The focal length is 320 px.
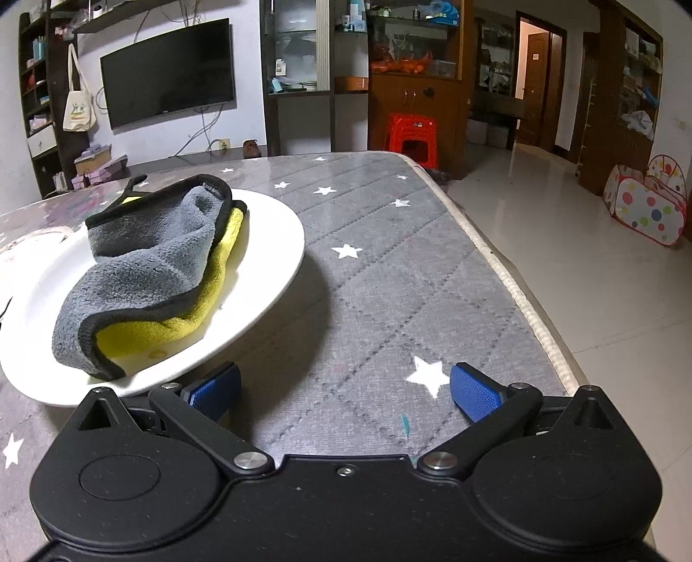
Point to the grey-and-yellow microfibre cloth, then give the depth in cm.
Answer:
[152, 268], 15.1 cm

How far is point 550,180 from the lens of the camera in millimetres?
2638

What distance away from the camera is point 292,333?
185mm

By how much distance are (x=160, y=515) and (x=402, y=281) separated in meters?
0.205

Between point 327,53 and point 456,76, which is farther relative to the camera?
point 456,76

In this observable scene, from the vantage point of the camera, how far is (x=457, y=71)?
188.1 cm

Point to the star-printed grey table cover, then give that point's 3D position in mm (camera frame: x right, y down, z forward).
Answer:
(389, 281), at (31, -4, 225)

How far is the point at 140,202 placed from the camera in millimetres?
209

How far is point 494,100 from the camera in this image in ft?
10.698

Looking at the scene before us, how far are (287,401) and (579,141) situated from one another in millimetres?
4726

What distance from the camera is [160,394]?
77mm

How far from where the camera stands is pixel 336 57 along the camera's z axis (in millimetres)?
1670

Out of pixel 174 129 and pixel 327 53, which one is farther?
pixel 174 129

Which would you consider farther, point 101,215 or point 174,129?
point 174,129

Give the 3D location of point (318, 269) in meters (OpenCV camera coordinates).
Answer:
(-0.020, -0.014, 0.236)

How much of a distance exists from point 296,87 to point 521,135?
11.614 ft

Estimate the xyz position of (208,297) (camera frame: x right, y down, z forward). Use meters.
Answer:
(-0.086, 0.006, 0.192)

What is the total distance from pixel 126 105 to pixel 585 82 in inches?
198.60

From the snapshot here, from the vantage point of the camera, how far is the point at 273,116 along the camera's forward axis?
1.779m

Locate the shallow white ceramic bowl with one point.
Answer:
[277, 268]
